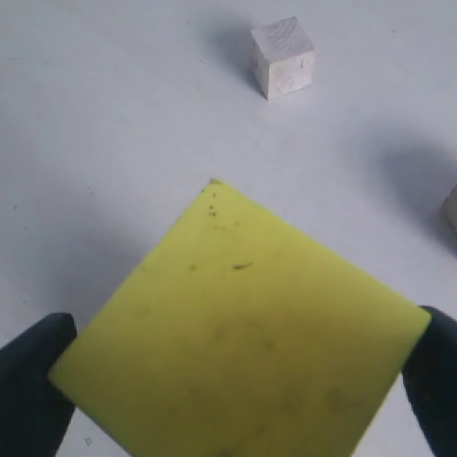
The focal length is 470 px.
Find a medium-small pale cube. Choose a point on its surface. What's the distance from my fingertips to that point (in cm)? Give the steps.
Where the fingertips would meet: pixel (240, 346), depth: about 12.0 cm
Medium-small pale cube: pixel (284, 53), depth: about 36.1 cm
Ahead = object depth - fingertip depth = 36.1 - 12.0 = 24.1 cm
Right of the fingertips: about 3.7 cm
Down from the fingertips: about -15.4 cm
Total distance = sqrt(ahead^2 + right^2 + down^2) = sqrt(24.1^2 + 3.7^2 + (-15.4)^2) = 28.8 cm
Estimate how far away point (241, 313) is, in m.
0.09
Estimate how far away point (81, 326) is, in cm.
30.9
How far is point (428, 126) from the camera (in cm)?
37.1
